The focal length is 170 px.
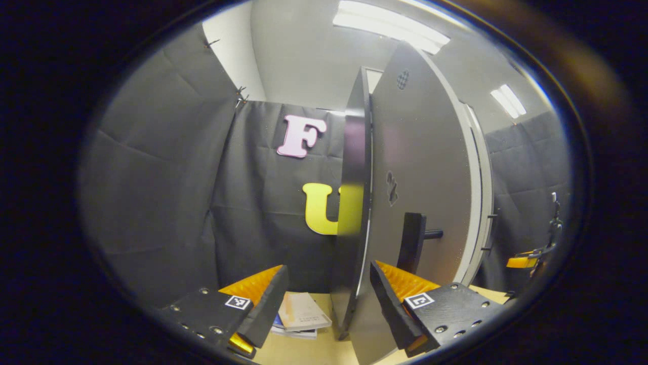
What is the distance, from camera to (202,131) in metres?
0.651

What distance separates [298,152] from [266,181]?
288 mm

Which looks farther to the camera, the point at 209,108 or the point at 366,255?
the point at 209,108

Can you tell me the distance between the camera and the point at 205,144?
0.689 m

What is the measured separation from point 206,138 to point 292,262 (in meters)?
0.939

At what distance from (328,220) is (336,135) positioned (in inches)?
25.22

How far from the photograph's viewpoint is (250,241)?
0.789 metres

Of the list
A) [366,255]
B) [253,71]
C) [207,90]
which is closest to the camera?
[366,255]

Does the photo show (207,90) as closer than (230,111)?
Yes

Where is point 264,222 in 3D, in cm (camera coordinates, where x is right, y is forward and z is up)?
(-33.6, 83.9, -23.8)

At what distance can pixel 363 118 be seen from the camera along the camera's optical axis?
0.381 m

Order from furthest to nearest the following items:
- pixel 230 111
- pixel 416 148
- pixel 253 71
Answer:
pixel 253 71 > pixel 230 111 > pixel 416 148

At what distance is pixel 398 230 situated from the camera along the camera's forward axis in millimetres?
236

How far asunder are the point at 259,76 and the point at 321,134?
6.146ft

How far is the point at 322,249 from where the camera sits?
2.871 ft

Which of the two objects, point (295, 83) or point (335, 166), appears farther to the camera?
point (295, 83)

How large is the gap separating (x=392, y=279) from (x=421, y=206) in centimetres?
13.1

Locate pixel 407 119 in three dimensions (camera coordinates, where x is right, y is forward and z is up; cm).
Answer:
(14.5, 23.4, 13.0)

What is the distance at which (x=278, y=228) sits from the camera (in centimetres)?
85.1

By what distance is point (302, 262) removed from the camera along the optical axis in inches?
32.67

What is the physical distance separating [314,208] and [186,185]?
2.332ft

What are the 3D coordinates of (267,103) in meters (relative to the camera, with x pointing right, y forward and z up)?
(-0.431, 1.027, 0.697)

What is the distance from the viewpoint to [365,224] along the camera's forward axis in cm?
34.3
